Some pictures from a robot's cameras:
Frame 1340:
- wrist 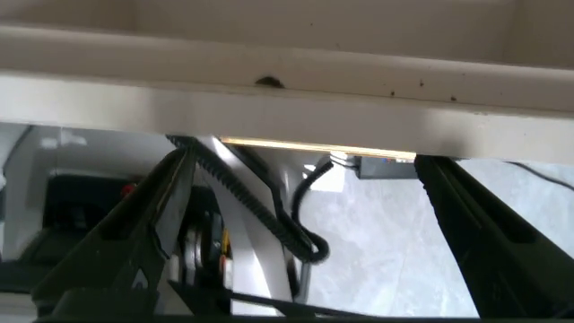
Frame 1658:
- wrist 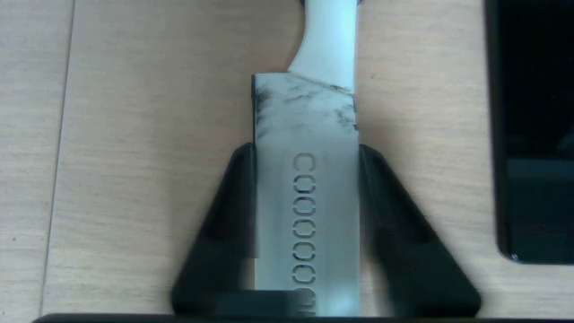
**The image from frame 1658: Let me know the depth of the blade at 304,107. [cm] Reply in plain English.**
It's 12.7 cm away.

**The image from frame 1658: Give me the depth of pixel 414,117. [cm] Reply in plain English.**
The depth is 14.1 cm.

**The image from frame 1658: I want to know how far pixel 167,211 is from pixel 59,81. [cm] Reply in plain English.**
I'd say 8.3 cm.

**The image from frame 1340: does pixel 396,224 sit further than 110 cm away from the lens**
nope

